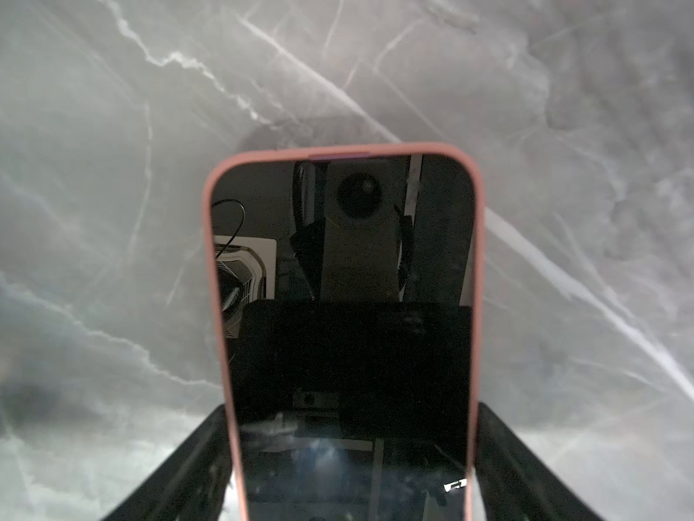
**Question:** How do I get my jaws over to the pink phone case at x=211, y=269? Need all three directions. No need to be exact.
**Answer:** left: 38mm / up: 46mm / forward: 11mm

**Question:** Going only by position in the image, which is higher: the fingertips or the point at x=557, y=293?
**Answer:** the point at x=557, y=293

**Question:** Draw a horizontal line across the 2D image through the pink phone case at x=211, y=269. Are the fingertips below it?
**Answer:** yes

